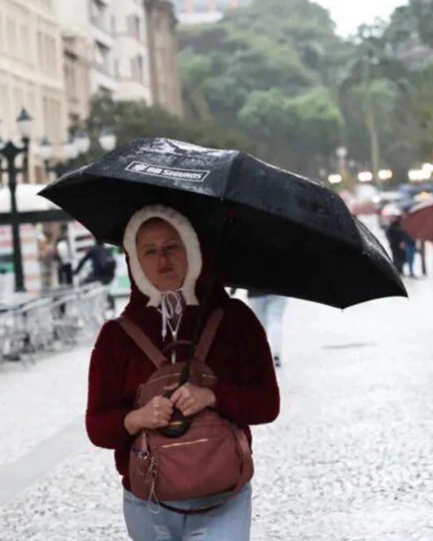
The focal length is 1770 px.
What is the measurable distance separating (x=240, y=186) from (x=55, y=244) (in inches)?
2250

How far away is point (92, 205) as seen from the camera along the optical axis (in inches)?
198

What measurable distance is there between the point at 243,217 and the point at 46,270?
134ft

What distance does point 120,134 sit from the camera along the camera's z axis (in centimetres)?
7534

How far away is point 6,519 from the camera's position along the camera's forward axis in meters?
9.41

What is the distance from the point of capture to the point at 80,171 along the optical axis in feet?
15.6

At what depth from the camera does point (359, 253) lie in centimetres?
473

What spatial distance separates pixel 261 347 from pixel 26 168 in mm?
67595

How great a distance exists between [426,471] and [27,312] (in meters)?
14.6

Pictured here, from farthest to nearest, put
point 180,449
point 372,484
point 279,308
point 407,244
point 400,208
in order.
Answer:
point 400,208
point 407,244
point 279,308
point 372,484
point 180,449

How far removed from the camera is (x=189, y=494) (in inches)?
175

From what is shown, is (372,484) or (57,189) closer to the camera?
(57,189)

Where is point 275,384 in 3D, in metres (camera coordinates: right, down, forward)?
(0.15, 0.30, 4.67)

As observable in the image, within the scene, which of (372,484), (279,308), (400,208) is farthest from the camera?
(400,208)

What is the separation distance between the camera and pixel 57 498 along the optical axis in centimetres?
1007

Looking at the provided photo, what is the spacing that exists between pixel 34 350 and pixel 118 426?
65.0 feet

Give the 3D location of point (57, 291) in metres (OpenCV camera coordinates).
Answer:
(-2.85, 0.38, 31.79)

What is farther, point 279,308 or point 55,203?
point 279,308

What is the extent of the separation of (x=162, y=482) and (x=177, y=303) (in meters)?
0.48

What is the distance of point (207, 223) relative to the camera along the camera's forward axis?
4.82 m

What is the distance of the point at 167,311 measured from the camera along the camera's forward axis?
181 inches

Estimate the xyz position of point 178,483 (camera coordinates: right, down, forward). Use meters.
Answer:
(-0.09, 0.54, 4.44)

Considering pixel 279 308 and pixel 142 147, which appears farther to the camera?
pixel 279 308
